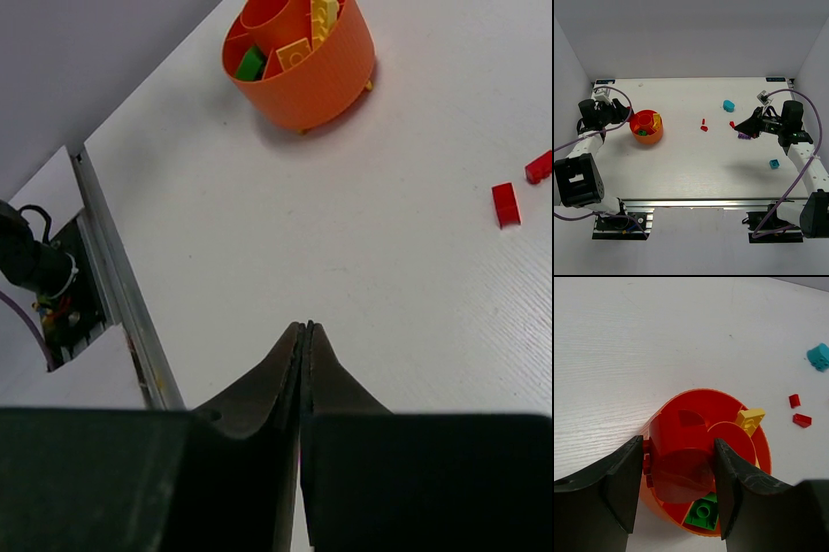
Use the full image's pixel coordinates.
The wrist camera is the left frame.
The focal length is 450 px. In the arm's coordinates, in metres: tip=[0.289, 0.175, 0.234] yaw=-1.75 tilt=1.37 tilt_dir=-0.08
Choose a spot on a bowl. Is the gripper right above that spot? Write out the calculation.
Bowl: at (303, 69)
Spot straight below the gripper: (448, 428)
Gap right in the picture ≈ -0.077 m
Gap up in the picture ≈ 0.311 m
Picture right, in the arm's axes = (cos(yaw), sin(yaw)) = (cos(-1.75), sin(-1.75)) = (-0.178, -0.984)
Picture up, in the arm's axes = (-sin(yaw), cos(yaw)) = (0.984, -0.178)
Move = gap right · picture right + gap up · picture up = -0.077 · (-0.178, -0.984) + 0.311 · (0.984, -0.178) = (0.320, 0.020) m
Target = tip + move = (0.289, 0.175) + (0.320, 0.020) = (0.609, 0.195) m
Length of the move = √(0.320² + 0.020²) = 0.321 m
Lined up (within 0.02 m)? 0.321 ≥ 0.02, so no
